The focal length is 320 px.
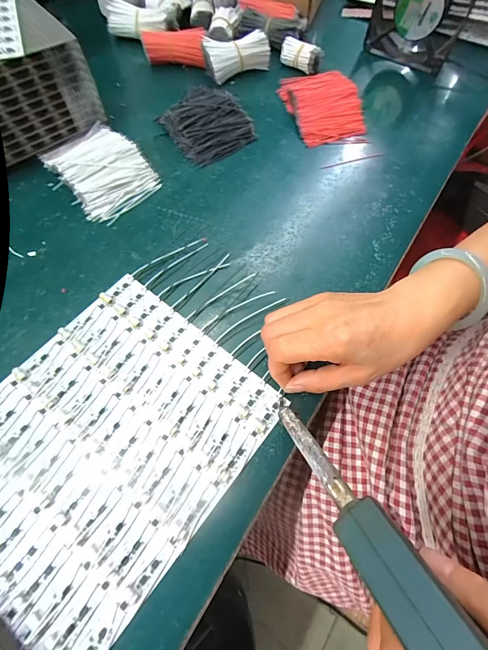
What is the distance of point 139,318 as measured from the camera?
0.964 ft

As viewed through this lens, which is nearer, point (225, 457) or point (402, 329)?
point (402, 329)

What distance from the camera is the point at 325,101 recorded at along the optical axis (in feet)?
1.334

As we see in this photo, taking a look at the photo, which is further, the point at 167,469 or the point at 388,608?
the point at 167,469

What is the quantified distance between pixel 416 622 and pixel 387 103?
604 mm

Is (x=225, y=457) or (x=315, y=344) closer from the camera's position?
(x=315, y=344)

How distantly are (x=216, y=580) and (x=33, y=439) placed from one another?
6.73 inches

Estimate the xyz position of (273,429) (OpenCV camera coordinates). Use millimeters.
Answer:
(25, 86, 259)

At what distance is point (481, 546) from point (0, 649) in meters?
0.320

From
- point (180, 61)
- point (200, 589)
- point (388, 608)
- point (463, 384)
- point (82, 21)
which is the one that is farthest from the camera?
point (82, 21)

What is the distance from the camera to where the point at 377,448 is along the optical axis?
284 millimetres

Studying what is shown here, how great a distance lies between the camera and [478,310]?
250 mm

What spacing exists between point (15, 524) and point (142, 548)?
9.1 centimetres

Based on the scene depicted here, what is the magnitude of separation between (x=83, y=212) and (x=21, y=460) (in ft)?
0.801

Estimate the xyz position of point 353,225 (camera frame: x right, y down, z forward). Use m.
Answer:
(0.120, -0.109, 0.346)

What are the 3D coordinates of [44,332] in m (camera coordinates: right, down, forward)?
(-0.176, 0.007, 0.289)

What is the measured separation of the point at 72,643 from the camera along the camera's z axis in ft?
0.664

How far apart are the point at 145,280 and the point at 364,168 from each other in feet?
0.947

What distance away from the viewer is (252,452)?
0.251 m

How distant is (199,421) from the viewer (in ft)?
0.851

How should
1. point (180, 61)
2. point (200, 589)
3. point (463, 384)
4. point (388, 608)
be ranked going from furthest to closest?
point (180, 61)
point (463, 384)
point (200, 589)
point (388, 608)

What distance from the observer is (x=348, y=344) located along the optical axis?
211 millimetres

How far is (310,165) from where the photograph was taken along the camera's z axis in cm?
38.2
